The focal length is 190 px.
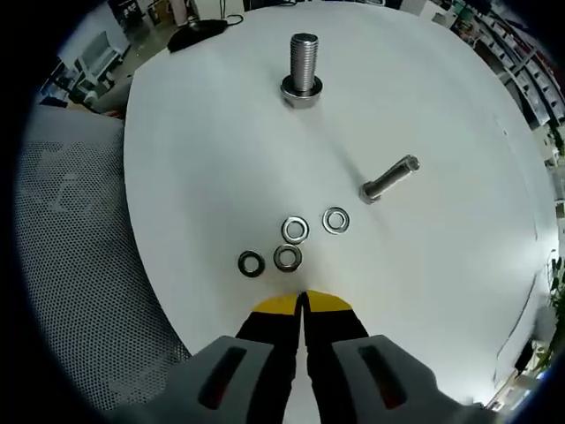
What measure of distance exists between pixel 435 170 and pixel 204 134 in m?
0.232

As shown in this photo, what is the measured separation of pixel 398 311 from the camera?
122 mm

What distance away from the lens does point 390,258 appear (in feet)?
0.429

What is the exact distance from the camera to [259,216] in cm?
13.5

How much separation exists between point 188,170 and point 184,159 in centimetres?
1.3

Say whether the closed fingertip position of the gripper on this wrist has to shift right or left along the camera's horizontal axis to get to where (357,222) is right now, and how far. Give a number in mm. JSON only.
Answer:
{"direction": "right", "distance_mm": 38}

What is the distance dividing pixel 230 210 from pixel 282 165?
0.053 meters

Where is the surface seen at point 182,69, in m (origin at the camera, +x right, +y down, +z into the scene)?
(-0.162, -0.204, 0.172)

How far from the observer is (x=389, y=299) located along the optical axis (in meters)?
0.124

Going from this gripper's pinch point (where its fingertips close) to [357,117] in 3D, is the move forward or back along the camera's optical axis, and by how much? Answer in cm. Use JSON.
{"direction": "forward", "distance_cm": 2.6}

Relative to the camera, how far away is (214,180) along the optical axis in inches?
5.48

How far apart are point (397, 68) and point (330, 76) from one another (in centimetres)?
12.7

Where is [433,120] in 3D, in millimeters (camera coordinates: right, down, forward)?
(175, -112, 161)

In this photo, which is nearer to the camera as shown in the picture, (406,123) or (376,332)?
(376,332)

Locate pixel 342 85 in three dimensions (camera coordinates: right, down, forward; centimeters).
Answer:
(5.2, -13.4, 16.2)

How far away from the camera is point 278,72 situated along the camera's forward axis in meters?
0.165

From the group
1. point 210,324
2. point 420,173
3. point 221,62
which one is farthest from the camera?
point 221,62

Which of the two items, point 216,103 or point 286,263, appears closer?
point 286,263

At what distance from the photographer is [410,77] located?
0.582ft

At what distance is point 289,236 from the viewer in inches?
5.20

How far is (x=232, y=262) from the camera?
5.03 inches

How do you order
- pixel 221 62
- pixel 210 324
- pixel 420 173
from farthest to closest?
pixel 221 62
pixel 420 173
pixel 210 324

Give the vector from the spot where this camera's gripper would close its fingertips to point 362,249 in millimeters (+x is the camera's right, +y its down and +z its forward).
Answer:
(41, -25, 4)

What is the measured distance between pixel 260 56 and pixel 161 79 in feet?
0.507

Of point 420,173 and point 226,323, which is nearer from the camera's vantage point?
point 226,323

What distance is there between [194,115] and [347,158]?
15.6 centimetres

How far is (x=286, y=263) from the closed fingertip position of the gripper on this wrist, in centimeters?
2.4
